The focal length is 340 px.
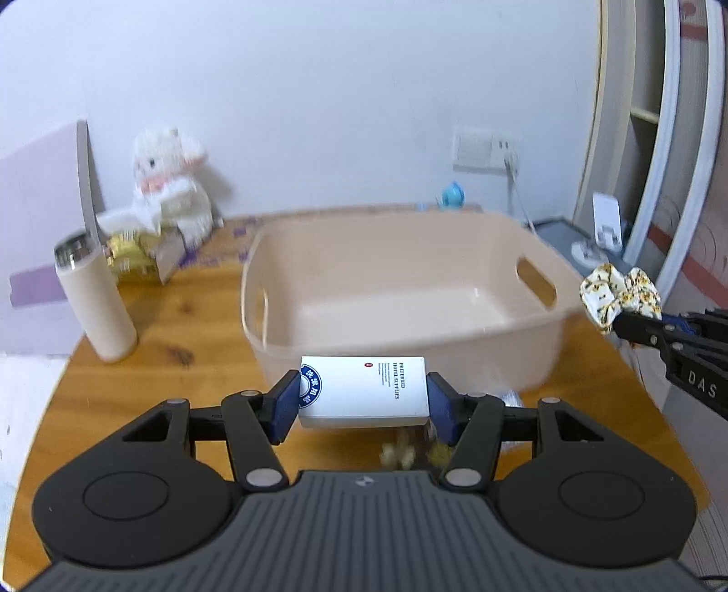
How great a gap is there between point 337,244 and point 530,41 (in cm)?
64.9

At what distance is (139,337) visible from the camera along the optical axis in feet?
1.235

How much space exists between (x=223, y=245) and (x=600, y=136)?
0.929 meters

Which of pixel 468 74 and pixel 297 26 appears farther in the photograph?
pixel 468 74

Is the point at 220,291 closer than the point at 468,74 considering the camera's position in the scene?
Yes

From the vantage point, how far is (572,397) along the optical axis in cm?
31.1

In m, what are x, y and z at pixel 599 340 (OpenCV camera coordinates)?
(0.315, 0.058, 0.381)

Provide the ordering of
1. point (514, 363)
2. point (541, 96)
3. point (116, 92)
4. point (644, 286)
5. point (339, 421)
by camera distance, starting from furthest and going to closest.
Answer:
point (541, 96)
point (116, 92)
point (514, 363)
point (644, 286)
point (339, 421)

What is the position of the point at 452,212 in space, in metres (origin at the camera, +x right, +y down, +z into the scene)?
(0.104, -0.104, 0.393)

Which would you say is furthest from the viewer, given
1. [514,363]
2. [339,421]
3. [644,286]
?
[514,363]

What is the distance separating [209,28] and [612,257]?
38.56 inches

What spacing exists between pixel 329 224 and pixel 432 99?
1.398 ft

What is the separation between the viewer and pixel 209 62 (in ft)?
1.560

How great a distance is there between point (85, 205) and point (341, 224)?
1.923ft

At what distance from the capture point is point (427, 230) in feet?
1.312

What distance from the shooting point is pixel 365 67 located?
1.770 feet

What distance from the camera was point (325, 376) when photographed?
0.151m

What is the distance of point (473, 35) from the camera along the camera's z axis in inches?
20.19

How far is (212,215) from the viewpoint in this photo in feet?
2.177

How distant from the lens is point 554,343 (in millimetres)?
261

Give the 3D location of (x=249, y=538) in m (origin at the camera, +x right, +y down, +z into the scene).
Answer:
(-0.019, 0.039, 0.042)

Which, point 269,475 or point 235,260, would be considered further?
point 235,260

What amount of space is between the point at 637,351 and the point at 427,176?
1.838 feet
